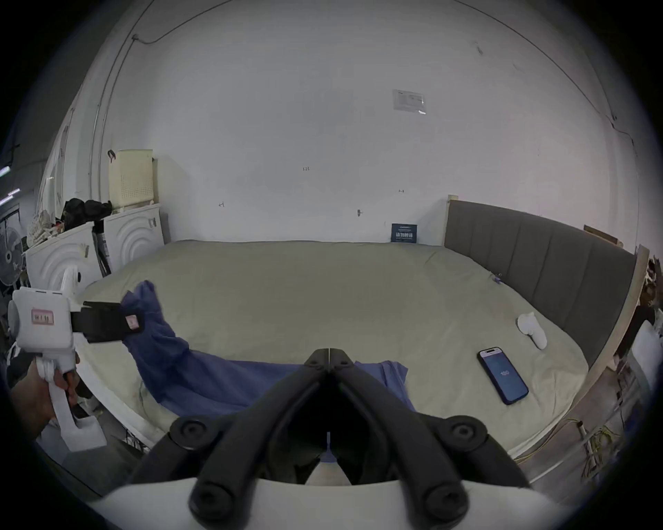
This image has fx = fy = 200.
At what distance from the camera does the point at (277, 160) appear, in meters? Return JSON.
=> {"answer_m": 1.13}
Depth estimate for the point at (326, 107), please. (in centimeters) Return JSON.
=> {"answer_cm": 99}
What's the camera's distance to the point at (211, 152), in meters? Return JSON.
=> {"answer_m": 1.11}
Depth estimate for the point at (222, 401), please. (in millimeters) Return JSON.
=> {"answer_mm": 205}
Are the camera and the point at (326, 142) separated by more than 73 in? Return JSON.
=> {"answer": false}
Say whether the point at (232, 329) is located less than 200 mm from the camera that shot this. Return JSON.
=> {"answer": false}
